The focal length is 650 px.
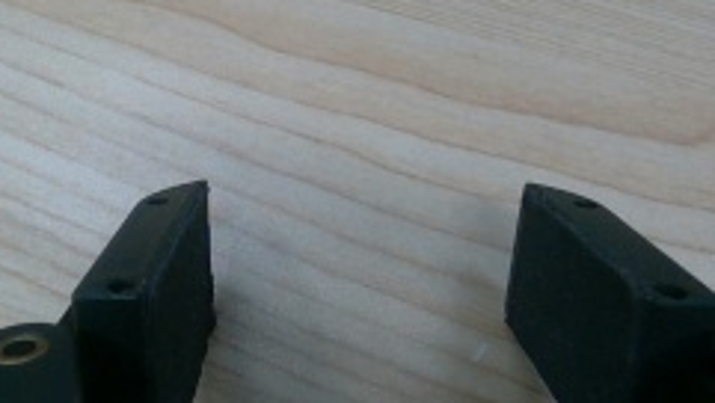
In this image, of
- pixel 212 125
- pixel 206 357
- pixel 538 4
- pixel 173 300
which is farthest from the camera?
pixel 538 4

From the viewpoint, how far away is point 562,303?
8.3cm

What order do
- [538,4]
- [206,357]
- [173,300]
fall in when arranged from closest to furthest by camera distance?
[173,300] < [206,357] < [538,4]

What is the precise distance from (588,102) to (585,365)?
7.5 centimetres

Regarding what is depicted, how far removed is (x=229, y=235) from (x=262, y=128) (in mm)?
25

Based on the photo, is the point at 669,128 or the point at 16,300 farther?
the point at 669,128

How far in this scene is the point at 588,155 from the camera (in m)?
0.13

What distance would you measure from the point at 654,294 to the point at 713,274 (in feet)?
0.20

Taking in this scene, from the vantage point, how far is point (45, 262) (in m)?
0.11

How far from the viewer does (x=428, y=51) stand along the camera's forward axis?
14.3 cm

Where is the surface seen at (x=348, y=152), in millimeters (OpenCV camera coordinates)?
(-2, -10, 128)

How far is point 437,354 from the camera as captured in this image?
110 mm

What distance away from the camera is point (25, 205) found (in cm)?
11.7

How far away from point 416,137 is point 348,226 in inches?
0.97

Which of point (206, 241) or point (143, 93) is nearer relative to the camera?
point (206, 241)

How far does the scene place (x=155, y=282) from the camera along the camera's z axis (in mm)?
68

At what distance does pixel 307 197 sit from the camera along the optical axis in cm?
12.3

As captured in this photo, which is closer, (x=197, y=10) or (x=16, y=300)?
(x=16, y=300)

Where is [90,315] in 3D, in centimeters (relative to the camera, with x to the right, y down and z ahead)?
(-2.8, 1.2, 6.5)

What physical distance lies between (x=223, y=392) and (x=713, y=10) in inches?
5.36

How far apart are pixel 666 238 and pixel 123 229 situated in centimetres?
9.7

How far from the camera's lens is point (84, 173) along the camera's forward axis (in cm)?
12.2

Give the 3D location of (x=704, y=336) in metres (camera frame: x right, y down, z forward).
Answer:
(0.036, 0.014, 0.070)
